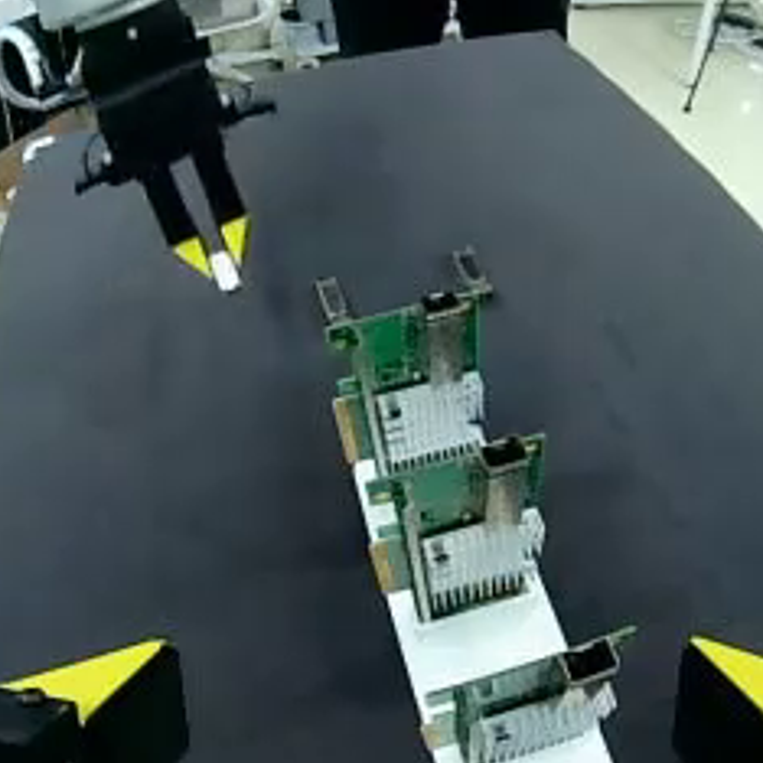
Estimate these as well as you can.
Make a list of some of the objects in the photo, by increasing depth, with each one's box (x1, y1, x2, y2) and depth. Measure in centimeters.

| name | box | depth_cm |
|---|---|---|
| green circuit board | [368, 434, 548, 616] | 23.9 |
| green circuit board | [326, 293, 479, 395] | 28.9 |

